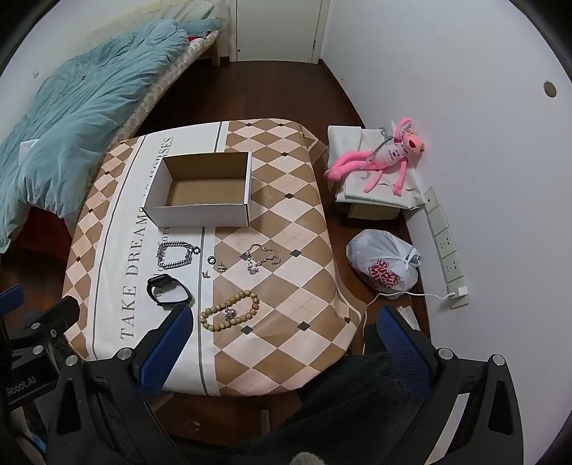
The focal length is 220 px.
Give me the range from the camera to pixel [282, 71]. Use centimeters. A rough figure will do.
Pixel [282, 71] sits about 159 cm away.
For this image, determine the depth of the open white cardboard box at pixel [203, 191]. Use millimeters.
The depth is 403 mm.
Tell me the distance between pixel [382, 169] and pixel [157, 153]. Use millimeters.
I'd say 814 mm.
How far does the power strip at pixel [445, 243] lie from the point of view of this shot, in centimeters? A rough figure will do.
Its depth is about 61 cm.
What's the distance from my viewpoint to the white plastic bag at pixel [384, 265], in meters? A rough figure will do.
About 0.66 m.
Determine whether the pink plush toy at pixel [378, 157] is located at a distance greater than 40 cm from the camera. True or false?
True
